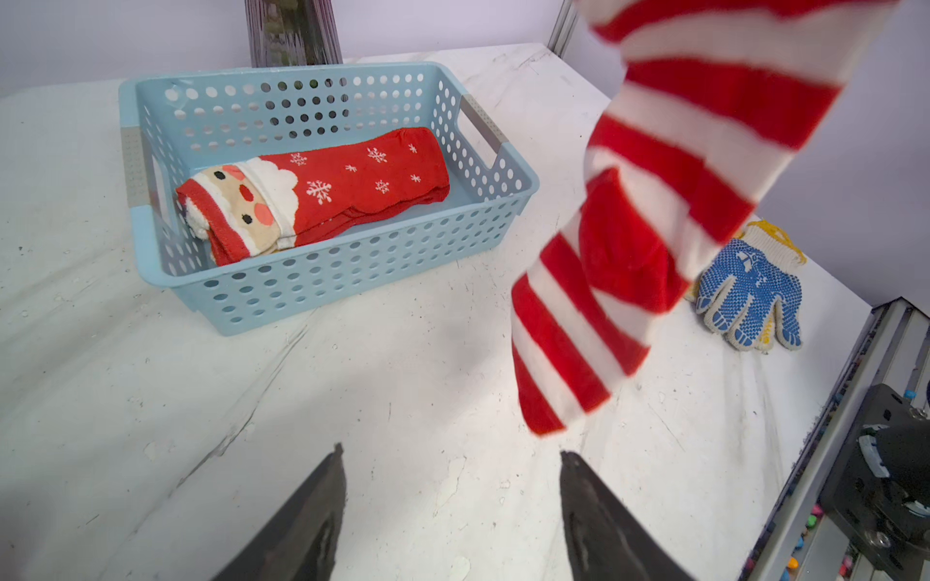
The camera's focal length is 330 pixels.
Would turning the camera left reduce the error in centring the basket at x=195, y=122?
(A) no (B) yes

(B)

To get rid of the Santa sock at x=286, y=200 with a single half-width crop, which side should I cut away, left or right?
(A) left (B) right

(A)

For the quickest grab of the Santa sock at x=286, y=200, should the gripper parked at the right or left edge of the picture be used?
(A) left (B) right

(A)

